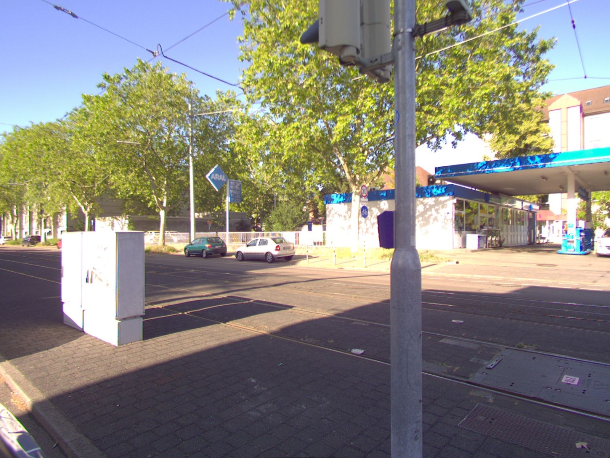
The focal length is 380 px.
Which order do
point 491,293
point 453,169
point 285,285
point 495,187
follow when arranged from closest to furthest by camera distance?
point 491,293 → point 285,285 → point 453,169 → point 495,187

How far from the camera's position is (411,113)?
1.93m

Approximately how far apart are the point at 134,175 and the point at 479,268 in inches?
1153

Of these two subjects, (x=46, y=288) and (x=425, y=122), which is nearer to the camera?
(x=425, y=122)

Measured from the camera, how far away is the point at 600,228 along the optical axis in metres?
21.5

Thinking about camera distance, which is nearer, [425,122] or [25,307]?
[425,122]

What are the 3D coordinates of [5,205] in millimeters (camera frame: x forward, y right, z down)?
(61173, -48228, -3662)

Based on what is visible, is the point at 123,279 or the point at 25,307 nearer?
the point at 123,279

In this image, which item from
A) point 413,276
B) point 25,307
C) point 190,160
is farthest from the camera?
point 190,160

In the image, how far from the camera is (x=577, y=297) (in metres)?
8.09

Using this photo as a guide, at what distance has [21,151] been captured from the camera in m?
42.3

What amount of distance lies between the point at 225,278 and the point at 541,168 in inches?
697

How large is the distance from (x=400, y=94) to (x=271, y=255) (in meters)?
19.6

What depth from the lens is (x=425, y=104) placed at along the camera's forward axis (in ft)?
6.34

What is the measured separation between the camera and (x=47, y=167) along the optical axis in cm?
4248

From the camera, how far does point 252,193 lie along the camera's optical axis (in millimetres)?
56055

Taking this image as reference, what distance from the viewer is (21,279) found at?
12.5 meters

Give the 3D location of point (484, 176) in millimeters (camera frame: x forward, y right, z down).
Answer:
(23017, 10839, -3051)

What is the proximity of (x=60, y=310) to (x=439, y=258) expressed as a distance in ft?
51.0

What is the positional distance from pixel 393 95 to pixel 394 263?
17.3 meters

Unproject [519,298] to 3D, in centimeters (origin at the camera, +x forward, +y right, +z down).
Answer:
(791, 444, 139)

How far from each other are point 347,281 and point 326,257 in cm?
1110

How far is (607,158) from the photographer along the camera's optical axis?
58.4ft
